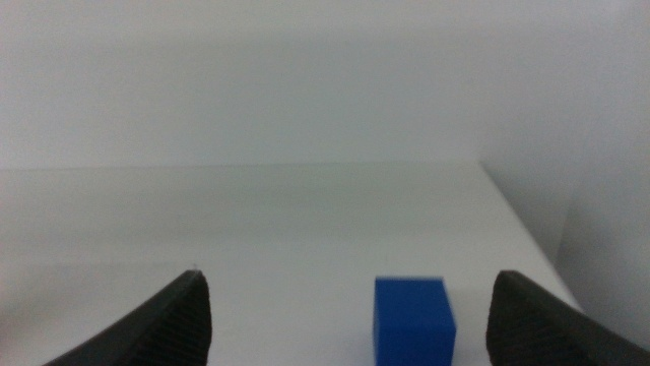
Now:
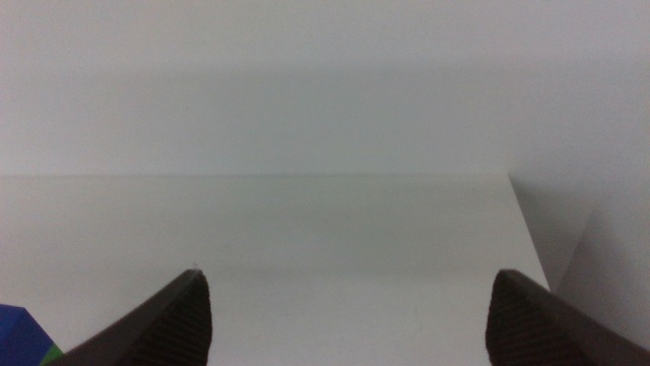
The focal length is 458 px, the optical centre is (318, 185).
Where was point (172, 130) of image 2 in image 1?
[125, 109]
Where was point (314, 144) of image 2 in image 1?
[274, 125]
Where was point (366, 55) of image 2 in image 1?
[324, 21]
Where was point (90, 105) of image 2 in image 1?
[41, 78]
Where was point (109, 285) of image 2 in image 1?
[29, 248]
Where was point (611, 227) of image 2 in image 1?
[585, 213]
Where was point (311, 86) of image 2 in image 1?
[271, 56]
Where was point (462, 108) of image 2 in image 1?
[422, 81]
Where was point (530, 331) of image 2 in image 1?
on the gripper
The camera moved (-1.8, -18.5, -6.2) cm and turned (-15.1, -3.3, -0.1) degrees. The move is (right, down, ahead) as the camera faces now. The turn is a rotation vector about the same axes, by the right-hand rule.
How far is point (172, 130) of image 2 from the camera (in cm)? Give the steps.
Same point in image 1: (125, 109)
Lens distortion: small
Corrected for the turn = (125, 109) rotated by (15.1, 3.3, 0.1) degrees = (141, -21)
Parallax in y = -21 - 130 = -151 px
Pixels from centre = -21 - 185 = -206 px
Depth = (focal length × move down - pixels from centre × move ahead) / parallax = (458 × (-18.5) - (-206) × (-6.2)) / (-151) = (-8473 - 1277.2) / (-151) = -9750.2 / (-151) = 64.6 cm
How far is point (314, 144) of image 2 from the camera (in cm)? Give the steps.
Same point in image 1: (274, 125)
Lens distortion: small
Corrected for the turn = (274, 125) rotated by (15.1, 3.3, 0.1) degrees = (299, -5)
Parallax in y = -5 - 144 = -149 px
Pixels from centre = -5 - 185 = -190 px
Depth = (focal length × move down - pixels from centre × move ahead) / parallax = (458 × (-18.5) - (-190) × (-6.2)) / (-149) = (-8473 - 1178) / (-149) = -9651 / (-149) = 64.8 cm
